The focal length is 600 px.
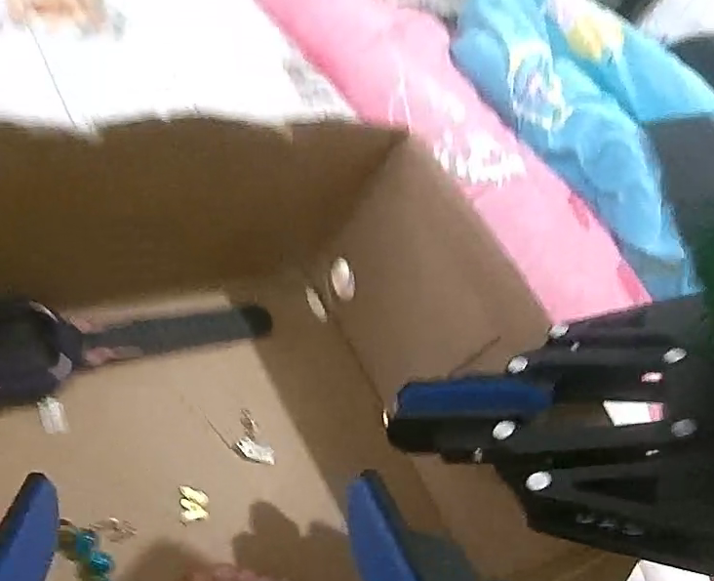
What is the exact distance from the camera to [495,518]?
0.895ft

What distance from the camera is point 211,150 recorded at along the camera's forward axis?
0.731 ft

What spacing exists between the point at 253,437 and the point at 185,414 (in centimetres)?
3.4

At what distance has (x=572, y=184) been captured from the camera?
0.68 meters

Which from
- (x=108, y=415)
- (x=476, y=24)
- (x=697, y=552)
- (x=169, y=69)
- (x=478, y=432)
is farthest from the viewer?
(x=476, y=24)

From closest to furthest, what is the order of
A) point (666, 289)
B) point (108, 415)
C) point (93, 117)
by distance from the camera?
point (108, 415) → point (93, 117) → point (666, 289)

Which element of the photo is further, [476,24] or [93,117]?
[476,24]

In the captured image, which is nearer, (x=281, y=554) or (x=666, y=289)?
(x=281, y=554)

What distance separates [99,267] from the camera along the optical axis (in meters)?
0.24

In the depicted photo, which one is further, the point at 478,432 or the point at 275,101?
the point at 275,101

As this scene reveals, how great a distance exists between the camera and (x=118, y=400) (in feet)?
0.78

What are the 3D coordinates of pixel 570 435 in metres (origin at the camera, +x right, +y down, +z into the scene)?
(0.069, 0.044, 0.178)

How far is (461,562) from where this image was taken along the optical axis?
8.8 cm

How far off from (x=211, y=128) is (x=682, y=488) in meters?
0.20

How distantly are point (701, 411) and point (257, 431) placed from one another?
191 mm

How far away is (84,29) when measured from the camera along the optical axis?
0.40 meters

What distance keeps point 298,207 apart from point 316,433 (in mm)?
112

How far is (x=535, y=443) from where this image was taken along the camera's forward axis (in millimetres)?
182

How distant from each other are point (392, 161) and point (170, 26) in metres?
0.28

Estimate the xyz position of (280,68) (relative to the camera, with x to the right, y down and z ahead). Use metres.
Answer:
(-0.057, -0.187, 0.480)

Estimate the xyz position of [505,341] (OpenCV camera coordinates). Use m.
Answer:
(0.069, 0.022, 0.270)

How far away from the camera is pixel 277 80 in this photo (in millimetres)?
467

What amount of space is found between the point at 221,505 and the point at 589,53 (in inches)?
30.71
